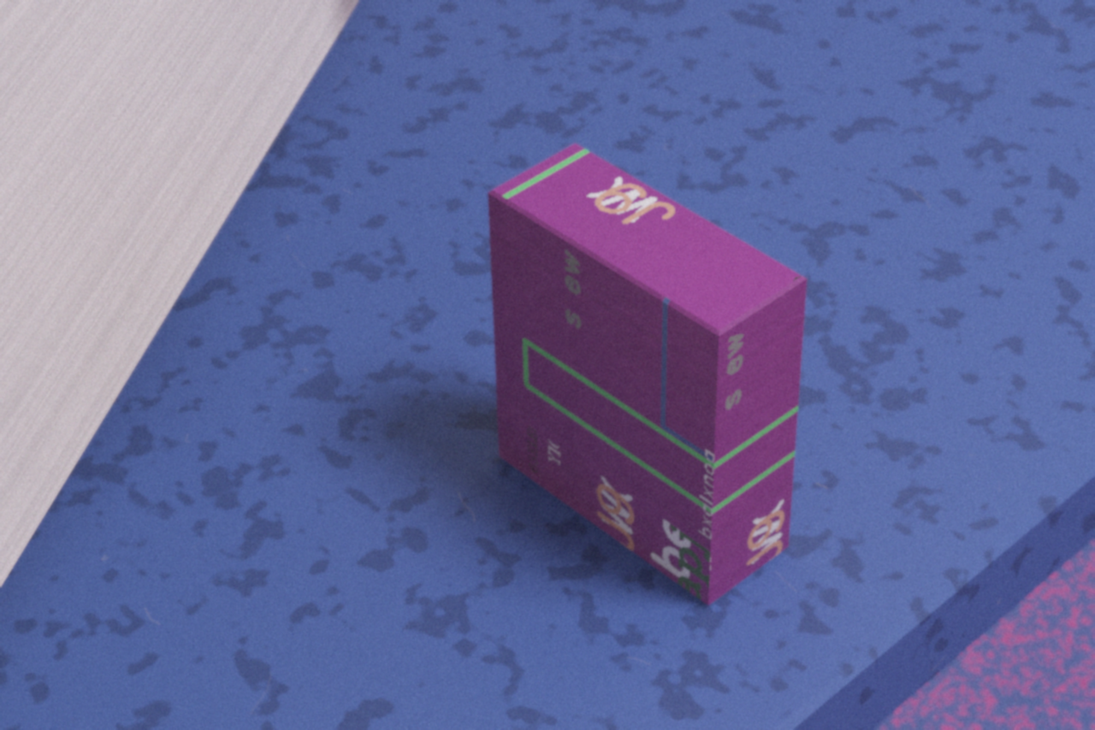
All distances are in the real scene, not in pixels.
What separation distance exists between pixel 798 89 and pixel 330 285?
0.529 ft

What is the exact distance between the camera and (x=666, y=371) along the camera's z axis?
0.493 meters

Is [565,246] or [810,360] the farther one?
[810,360]

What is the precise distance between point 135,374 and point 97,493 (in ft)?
0.145

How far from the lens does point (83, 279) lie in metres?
0.376

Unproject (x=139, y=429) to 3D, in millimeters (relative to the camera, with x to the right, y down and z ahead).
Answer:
(-102, 16, 575)

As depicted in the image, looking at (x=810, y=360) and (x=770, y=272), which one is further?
(x=810, y=360)

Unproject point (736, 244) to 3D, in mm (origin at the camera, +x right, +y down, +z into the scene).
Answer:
(41, -26, 495)

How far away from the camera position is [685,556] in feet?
1.713

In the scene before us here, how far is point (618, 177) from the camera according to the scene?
51.5cm

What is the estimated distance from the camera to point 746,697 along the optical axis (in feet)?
1.656

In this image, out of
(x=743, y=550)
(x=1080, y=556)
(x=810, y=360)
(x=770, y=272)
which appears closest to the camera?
(x=770, y=272)

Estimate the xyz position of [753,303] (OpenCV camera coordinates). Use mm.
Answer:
(43, -13, 480)

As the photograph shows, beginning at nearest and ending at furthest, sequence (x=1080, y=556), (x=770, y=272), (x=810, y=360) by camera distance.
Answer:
(x=770, y=272), (x=810, y=360), (x=1080, y=556)

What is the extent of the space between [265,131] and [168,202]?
1.89 inches

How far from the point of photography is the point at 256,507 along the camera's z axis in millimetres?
553

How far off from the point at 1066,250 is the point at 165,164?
303 mm

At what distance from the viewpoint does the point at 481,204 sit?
645 millimetres

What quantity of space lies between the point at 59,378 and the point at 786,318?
174 mm

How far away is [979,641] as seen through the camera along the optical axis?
1.632m

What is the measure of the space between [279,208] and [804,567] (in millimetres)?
197

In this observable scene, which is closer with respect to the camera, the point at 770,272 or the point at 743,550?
the point at 770,272

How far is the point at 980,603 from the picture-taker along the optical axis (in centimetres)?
54.4
